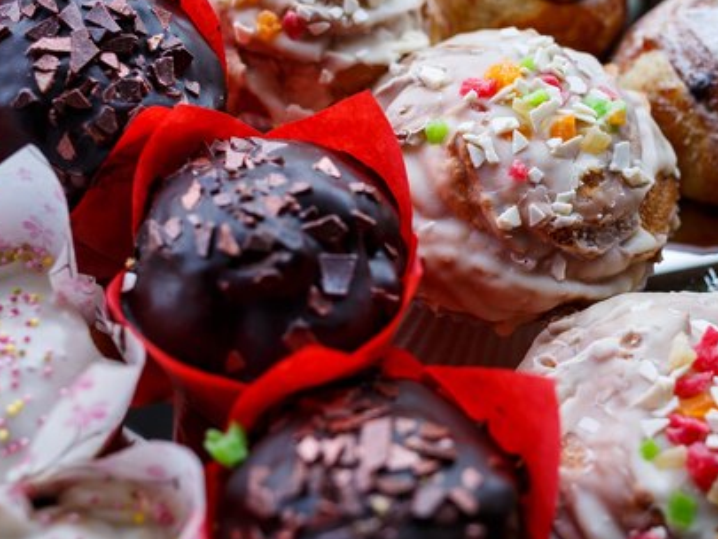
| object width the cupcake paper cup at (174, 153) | 7.9 cm |
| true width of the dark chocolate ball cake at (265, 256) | 6.5 cm |
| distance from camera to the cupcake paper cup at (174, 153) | 40.6 cm |
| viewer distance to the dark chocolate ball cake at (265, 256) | 37.4 cm |
